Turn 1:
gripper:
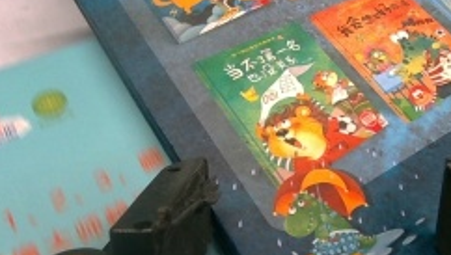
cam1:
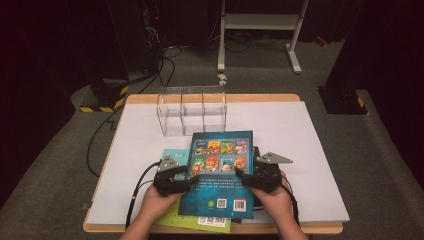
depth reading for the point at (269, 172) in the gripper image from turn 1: 4.0 inches
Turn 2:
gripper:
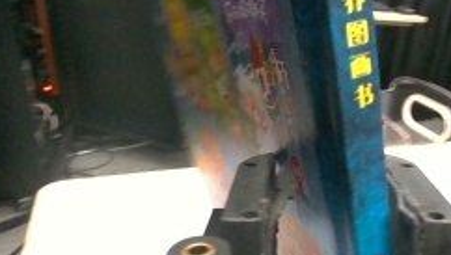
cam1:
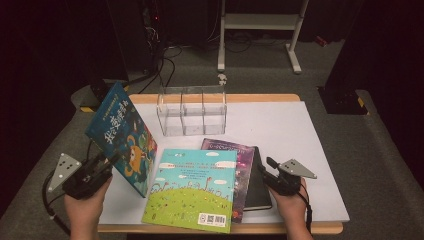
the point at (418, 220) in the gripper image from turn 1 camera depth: 3.7 inches
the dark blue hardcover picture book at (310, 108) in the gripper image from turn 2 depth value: 2.9 inches
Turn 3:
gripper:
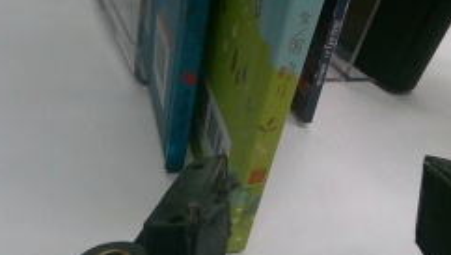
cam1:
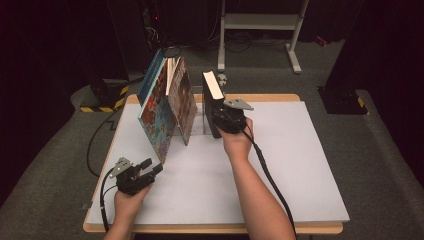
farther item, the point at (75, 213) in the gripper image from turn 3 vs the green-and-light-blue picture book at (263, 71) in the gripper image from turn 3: the point at (75, 213) in the gripper image from turn 3
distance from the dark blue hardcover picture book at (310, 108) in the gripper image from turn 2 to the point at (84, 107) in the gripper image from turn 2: 83.0 inches
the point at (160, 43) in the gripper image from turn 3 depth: 7.6 inches
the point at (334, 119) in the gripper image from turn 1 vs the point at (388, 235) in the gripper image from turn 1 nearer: the point at (388, 235) in the gripper image from turn 1
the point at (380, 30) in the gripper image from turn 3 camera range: 12.0 inches
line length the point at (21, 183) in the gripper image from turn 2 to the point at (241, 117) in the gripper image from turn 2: 64.0 inches
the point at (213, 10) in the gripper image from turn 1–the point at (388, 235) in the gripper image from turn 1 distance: 3.9 inches
